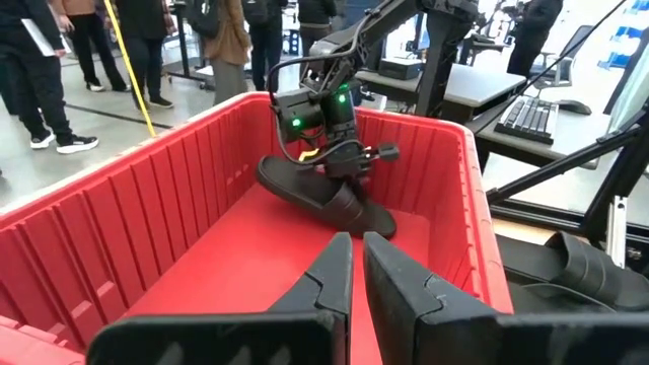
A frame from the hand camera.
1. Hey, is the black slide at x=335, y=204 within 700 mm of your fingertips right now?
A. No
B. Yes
B
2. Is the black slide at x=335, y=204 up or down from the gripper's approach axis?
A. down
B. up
A
